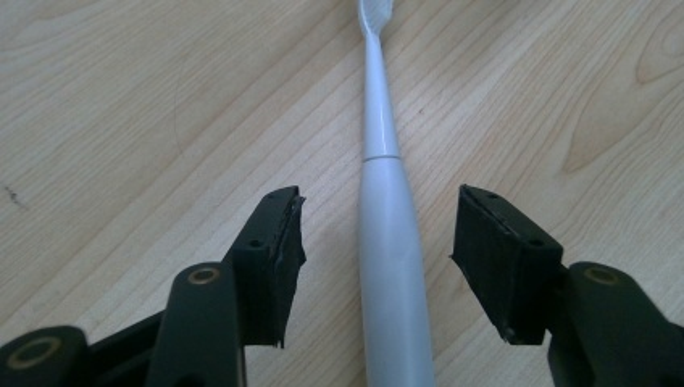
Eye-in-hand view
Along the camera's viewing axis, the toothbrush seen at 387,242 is 13.1 cm out.
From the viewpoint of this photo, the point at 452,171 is 15.6 cm away.
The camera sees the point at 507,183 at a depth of 15.5 cm.
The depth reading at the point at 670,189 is 15.2 cm.
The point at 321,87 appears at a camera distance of 16.4 cm.
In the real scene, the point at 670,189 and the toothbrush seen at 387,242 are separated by 12.9 cm, point to point.
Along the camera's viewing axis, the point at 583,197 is 15.2 cm out.
